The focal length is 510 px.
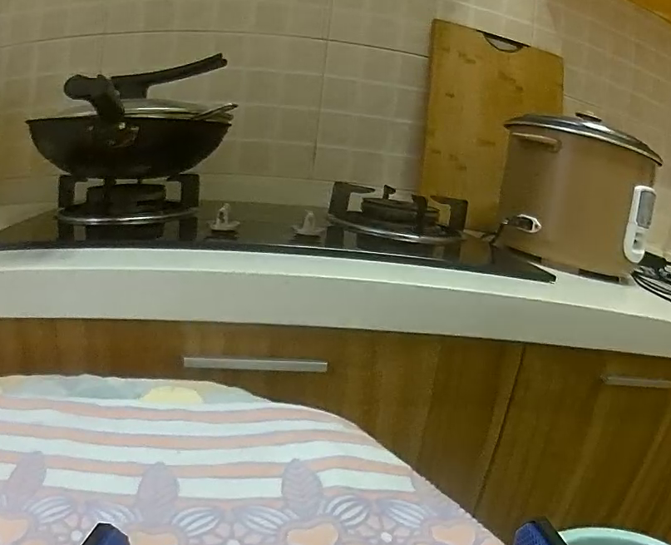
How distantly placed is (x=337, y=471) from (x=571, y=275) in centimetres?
51.6

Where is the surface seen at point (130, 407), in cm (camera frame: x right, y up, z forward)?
(-17.5, -10.9, 40.1)

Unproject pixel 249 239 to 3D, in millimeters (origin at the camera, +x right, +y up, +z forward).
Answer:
(-96, 39, 577)

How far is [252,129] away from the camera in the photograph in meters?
1.003

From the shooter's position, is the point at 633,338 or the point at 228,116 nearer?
the point at 633,338

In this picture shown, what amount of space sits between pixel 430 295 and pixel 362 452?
18.7 centimetres

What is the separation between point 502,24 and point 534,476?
0.935 meters

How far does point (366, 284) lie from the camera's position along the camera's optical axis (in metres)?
0.493

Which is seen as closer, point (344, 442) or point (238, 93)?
point (344, 442)

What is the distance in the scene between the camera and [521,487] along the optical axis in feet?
2.003

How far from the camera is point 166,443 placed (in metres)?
0.363

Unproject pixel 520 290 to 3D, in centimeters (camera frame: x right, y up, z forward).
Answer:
(20.6, -1.4, 55.0)

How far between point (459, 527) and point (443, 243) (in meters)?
0.486

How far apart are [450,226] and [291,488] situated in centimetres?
59.2

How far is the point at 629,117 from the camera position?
110.6 cm

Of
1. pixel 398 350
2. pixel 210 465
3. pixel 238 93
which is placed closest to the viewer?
pixel 210 465

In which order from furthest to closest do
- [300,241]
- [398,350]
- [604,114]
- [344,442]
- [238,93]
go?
[604,114] → [238,93] → [300,241] → [398,350] → [344,442]

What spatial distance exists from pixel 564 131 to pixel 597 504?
1.857 ft

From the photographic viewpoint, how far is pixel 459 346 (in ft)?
1.763

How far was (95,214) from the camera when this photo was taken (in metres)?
0.664

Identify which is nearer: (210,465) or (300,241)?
(210,465)

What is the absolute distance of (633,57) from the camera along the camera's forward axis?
1071 millimetres

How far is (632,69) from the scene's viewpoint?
1078 millimetres
